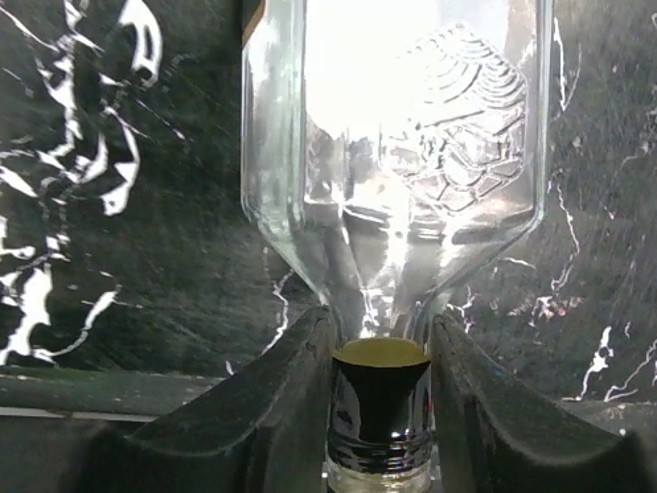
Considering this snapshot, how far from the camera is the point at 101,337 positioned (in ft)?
0.793

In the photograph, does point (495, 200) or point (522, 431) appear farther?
point (495, 200)

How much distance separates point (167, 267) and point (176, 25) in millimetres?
91

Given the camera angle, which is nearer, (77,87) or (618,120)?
(77,87)

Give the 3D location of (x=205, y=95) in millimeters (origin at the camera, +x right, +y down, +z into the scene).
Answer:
(-44, -54, 213)

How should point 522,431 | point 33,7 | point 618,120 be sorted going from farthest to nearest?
point 618,120, point 33,7, point 522,431

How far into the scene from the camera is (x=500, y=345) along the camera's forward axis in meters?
0.270

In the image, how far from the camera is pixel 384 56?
11.2 centimetres

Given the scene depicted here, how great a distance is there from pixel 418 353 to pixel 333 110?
0.054 m

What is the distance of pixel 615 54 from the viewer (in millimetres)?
225

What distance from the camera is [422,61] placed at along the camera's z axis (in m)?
0.113

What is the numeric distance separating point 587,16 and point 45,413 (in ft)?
0.927

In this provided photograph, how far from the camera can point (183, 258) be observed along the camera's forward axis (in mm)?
234

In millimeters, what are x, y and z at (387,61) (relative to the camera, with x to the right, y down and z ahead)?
(12, -36, 112)

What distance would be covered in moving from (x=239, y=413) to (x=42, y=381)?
0.202 meters

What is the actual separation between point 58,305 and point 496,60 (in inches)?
7.60

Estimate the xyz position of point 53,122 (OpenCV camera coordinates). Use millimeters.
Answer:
(-95, -43, 210)

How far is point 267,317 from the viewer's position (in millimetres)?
248

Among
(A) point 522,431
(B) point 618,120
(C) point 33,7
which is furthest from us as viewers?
(B) point 618,120

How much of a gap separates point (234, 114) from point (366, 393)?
132 mm

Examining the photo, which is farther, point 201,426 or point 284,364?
point 284,364

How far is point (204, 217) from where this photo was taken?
0.229m

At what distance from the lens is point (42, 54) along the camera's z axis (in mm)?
202
